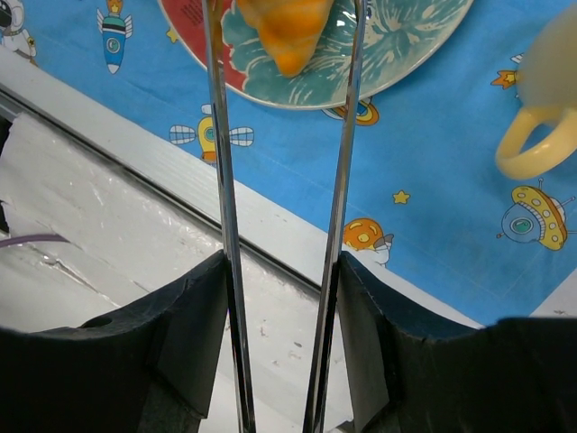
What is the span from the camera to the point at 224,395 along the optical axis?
14.29 inches

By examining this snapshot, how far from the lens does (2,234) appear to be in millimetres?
372

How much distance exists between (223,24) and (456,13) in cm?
15.2

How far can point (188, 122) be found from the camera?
0.935 feet

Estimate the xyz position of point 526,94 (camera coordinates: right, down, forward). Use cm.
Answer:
(14.0, -7.3, 21.2)

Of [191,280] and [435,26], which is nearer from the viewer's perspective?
[191,280]

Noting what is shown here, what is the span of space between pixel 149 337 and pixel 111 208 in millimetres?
287

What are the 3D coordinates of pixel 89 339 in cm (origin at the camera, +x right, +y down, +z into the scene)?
(-3.1, 1.9, 5.3)

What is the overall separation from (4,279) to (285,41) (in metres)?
0.413

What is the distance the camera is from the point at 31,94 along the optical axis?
30.6 centimetres

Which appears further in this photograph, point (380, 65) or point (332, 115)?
point (332, 115)

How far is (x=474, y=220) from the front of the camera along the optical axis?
0.867 feet

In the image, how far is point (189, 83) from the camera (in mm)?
275

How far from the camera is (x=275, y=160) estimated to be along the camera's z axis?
0.920 feet

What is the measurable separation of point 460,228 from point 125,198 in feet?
0.921

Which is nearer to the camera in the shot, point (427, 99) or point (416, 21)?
point (416, 21)

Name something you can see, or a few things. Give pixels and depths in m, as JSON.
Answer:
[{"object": "yellow cup", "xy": [541, 99], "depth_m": 0.190}]

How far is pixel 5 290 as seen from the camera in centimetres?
40.2
